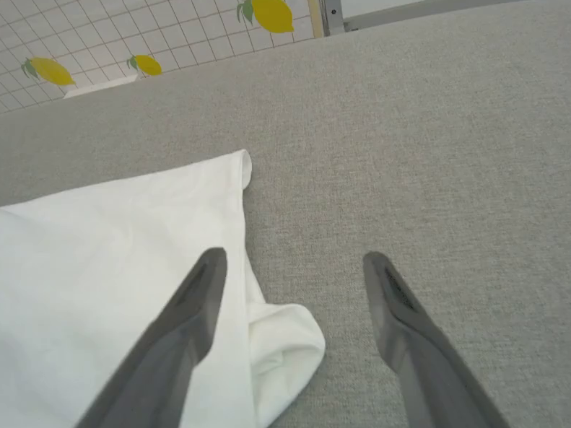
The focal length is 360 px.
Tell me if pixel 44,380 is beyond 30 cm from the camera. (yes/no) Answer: No.
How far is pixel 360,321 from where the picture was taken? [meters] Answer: 0.172 m.
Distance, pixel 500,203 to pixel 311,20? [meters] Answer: 0.765 m.
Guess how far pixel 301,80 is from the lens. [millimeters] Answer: 317 mm.
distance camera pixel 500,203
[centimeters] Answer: 19.6 cm.
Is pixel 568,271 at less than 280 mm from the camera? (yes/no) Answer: Yes.
